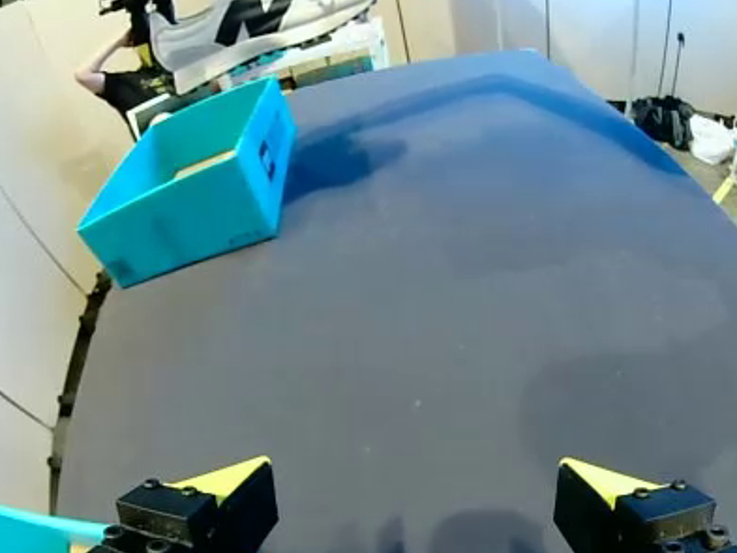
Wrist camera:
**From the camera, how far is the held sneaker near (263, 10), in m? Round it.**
0.38 m

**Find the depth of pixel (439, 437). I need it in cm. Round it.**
31 cm

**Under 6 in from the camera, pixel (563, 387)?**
no

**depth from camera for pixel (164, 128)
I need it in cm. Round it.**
75 cm

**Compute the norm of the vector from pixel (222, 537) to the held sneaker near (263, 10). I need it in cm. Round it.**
50 cm

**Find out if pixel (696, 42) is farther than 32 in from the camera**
yes

